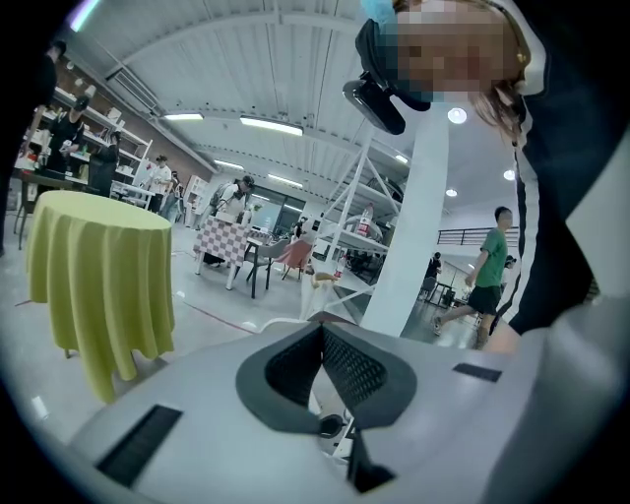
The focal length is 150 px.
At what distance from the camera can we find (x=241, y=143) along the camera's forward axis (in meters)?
3.341

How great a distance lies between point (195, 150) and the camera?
11.865ft

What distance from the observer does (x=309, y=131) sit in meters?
2.346

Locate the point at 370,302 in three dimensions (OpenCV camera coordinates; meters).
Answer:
(0.445, 0.444, 1.171)

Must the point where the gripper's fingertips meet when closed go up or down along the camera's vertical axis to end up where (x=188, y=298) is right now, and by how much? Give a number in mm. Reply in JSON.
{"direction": "down", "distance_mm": 393}

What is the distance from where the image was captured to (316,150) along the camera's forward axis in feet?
9.901

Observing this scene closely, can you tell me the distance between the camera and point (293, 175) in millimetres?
4267

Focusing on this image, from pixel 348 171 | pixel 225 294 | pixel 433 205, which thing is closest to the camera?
pixel 433 205

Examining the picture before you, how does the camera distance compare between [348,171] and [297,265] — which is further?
[297,265]

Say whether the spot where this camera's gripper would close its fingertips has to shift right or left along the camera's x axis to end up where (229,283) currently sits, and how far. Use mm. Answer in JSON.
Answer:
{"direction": "left", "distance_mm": 1036}

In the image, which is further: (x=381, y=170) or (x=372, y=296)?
(x=381, y=170)

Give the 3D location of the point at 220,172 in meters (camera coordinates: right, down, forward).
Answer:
(-3.527, -2.796, 4.470)

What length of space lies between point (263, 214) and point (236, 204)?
321.5 cm

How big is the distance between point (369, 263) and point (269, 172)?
4353 mm

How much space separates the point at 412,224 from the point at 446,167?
0.639m

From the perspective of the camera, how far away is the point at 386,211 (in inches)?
59.21

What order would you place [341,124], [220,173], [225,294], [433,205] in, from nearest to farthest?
[433,205]
[225,294]
[341,124]
[220,173]

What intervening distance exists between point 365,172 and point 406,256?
1.147 meters

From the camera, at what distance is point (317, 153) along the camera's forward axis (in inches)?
123.52

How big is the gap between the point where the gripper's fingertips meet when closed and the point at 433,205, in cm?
128.7

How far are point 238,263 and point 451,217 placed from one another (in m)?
8.907

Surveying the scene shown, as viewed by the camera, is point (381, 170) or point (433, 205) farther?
point (381, 170)

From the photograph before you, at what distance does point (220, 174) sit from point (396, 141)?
5487 millimetres

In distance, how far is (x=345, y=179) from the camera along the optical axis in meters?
2.036

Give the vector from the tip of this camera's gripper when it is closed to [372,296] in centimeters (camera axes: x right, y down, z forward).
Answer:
(45.1, 33.9, 105.9)

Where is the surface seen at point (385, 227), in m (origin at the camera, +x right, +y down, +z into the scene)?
(3.199, -1.040, 6.631)

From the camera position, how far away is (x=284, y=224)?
5.068 m
